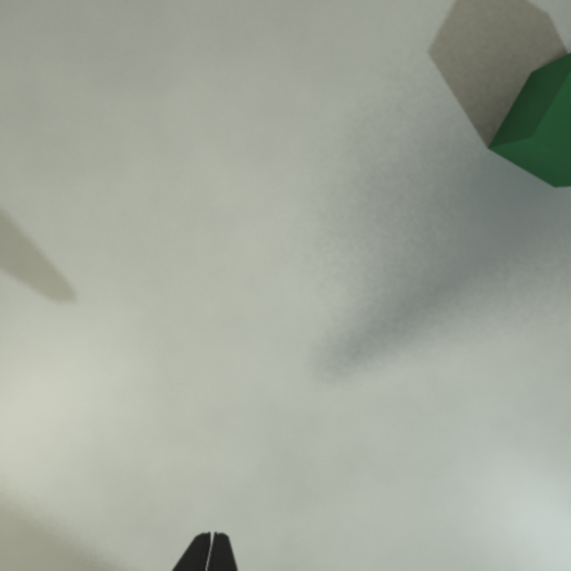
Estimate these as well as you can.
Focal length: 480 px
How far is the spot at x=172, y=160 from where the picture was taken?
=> Depth: 18.8 centimeters.
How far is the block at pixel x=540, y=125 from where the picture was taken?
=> Depth: 15.8 centimeters.
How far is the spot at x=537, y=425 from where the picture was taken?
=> Depth: 21.2 centimeters.
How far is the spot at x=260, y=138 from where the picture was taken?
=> Depth: 18.7 centimeters.
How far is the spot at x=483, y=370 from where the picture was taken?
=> Depth: 20.7 centimeters.
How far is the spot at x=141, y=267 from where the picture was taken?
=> Depth: 19.4 centimeters.
